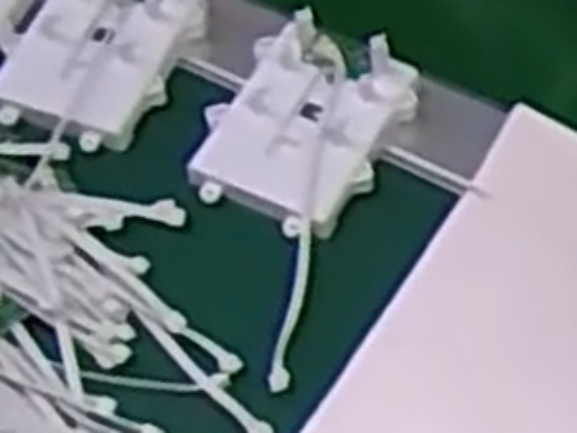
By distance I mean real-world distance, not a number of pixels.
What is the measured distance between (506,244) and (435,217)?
0.03m

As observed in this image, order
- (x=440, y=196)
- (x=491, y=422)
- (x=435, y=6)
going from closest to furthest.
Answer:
(x=491, y=422), (x=440, y=196), (x=435, y=6)

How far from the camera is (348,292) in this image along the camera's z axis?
545 millimetres

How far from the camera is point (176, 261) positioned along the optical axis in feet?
1.82

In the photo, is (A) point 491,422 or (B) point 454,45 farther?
(B) point 454,45

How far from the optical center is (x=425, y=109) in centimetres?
59.3

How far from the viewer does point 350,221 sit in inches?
22.11

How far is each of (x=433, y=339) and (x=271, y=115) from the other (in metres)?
0.11

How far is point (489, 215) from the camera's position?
0.57m

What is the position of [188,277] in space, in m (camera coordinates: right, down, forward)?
(-0.036, 0.022, 0.551)

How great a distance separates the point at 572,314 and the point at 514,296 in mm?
22

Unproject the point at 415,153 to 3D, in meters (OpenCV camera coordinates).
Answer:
(0.049, -0.024, 0.583)

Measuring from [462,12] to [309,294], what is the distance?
8.44 inches

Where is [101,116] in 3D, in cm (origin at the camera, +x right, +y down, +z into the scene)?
(-7.2, -3.8, 59.0)

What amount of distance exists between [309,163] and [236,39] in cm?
7.0

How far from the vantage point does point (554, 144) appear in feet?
1.89

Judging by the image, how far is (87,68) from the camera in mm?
606

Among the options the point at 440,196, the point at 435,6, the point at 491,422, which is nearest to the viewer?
the point at 491,422

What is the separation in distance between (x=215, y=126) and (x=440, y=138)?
3.44 inches

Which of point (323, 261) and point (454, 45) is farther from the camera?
point (454, 45)

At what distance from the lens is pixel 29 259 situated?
1.798ft

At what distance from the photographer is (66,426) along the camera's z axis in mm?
505
